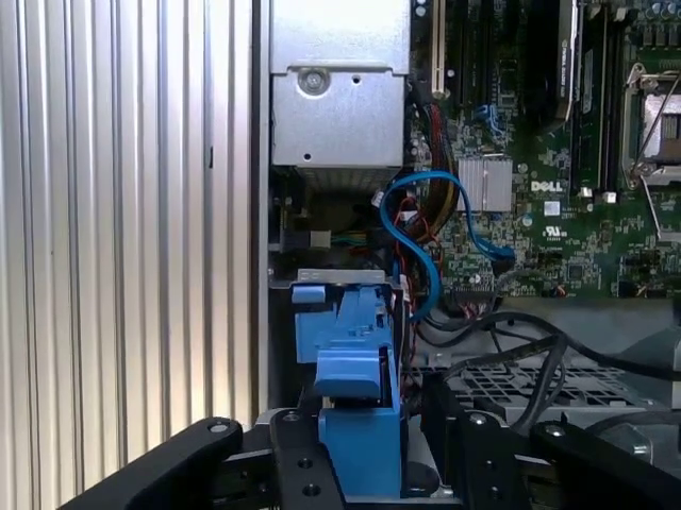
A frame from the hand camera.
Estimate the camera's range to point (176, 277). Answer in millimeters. 364
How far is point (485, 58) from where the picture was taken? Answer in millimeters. 335
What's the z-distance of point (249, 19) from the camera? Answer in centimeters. 35.8
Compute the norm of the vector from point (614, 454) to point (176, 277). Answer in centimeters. 33.9
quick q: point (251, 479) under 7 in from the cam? Yes
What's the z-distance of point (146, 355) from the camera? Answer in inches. 14.4
